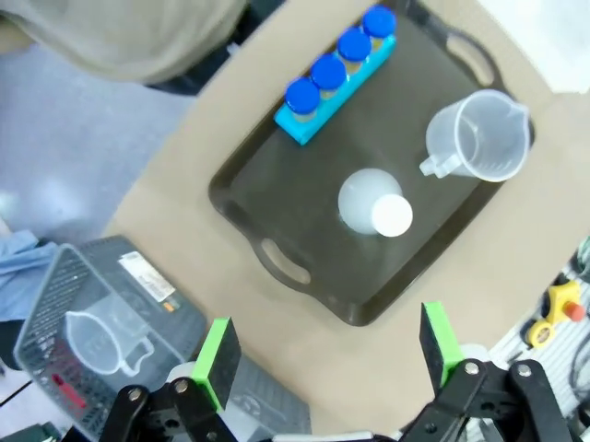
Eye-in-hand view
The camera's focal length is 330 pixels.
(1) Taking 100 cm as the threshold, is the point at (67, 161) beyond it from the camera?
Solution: yes
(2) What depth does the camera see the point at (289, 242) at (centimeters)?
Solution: 45.2
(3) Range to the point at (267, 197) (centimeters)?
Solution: 44.2
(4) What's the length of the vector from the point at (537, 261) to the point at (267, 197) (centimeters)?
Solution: 43.3
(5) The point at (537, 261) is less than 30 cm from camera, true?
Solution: no
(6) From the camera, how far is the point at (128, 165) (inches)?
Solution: 54.1
